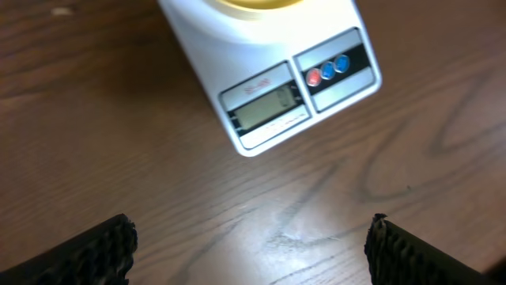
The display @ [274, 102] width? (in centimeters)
about 1.9 cm
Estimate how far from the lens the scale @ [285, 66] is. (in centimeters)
about 22.1 cm
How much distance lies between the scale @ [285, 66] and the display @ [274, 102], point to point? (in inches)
about 1.3 in
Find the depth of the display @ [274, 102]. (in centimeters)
about 22.4 cm
